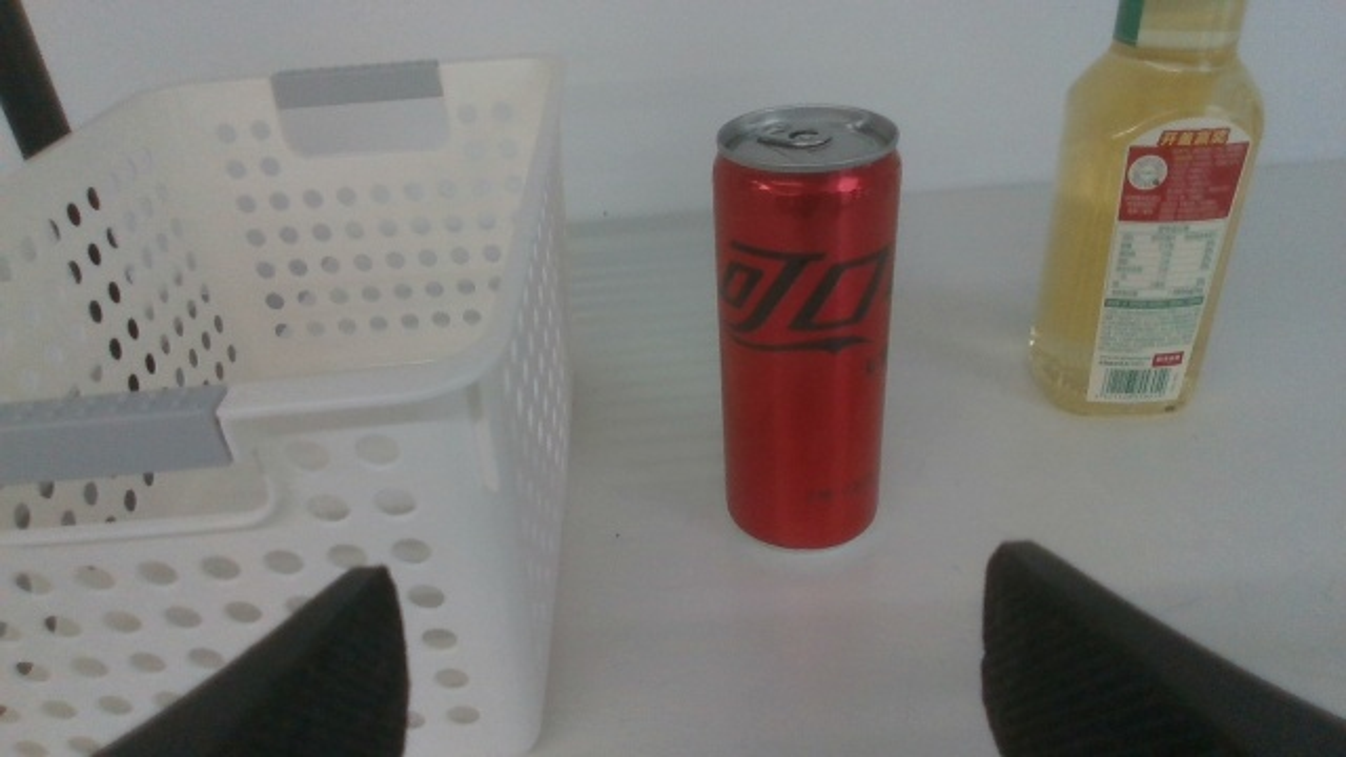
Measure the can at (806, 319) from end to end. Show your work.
True span ~ 14.7 cm
Edges: (806, 106), (806, 547)
Apparent span = 547 - 106 = 441 px
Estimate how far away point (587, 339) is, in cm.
48.8
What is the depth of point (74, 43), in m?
0.54
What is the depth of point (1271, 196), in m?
0.58
